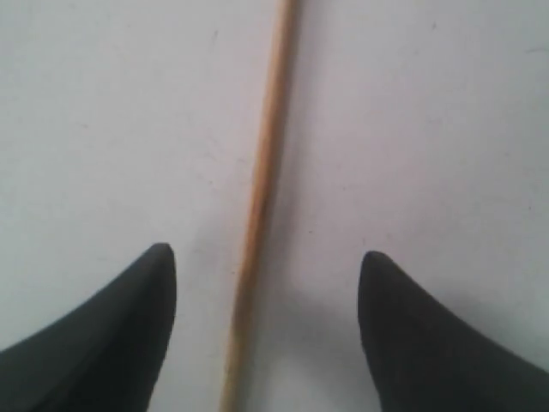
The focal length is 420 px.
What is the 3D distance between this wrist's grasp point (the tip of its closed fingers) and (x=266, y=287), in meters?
0.031

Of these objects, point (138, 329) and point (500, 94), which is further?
point (500, 94)

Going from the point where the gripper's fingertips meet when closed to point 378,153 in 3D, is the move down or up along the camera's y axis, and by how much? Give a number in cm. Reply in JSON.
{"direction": "up", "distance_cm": 4.4}

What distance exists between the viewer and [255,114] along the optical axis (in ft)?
0.479

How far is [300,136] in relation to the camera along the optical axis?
0.147 meters

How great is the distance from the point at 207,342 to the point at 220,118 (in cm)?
8.0

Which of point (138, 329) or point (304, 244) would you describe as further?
point (304, 244)

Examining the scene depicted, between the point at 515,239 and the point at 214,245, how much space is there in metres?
0.106

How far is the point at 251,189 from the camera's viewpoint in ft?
0.488

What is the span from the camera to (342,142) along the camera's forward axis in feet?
0.481

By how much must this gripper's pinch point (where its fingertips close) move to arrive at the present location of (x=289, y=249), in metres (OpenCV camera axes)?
(0.006, -0.010, 0.030)

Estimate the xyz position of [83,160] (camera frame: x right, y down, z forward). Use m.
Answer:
(-0.066, -0.010, 0.149)

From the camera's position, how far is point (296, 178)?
14.8 cm

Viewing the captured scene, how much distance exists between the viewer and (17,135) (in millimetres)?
149

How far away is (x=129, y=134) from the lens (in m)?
0.147

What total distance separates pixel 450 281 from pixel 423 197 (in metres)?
0.031

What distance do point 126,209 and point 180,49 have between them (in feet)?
0.192

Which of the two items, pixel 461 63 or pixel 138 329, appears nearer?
pixel 138 329

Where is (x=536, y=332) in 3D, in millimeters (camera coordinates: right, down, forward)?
(94, 52, 153)

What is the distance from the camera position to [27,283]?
152mm

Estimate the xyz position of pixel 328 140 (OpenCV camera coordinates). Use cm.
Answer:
(1.9, -1.7, 14.7)

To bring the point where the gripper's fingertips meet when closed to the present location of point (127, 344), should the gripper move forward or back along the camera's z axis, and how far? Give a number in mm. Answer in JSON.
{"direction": "back", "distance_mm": 40}

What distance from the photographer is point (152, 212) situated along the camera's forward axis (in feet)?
0.489

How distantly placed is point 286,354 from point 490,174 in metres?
0.096

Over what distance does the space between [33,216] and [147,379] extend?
0.089 metres
